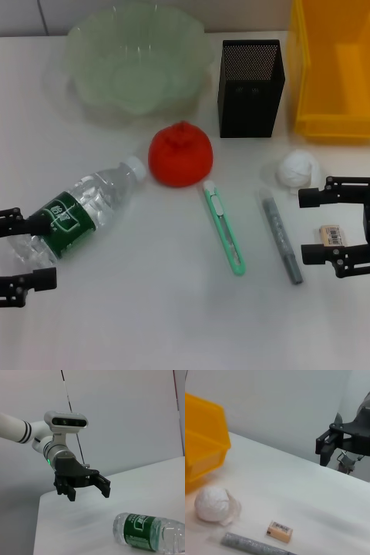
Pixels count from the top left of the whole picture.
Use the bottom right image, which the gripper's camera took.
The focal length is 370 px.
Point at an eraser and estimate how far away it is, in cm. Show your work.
Pixel: (280, 531)
Edge pixels: (268, 527), (291, 536)
Size in pixels = sqrt((291 - 268)**2 + (536 - 527)**2) = 25 px
Actual size ~ 3.2 cm
Distance from the camera = focal length * actual size / size in pixels = 370 * 3.2 / 25 = 47.4 cm
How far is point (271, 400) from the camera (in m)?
0.933
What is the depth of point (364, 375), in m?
2.443
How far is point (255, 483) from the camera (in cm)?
66.0
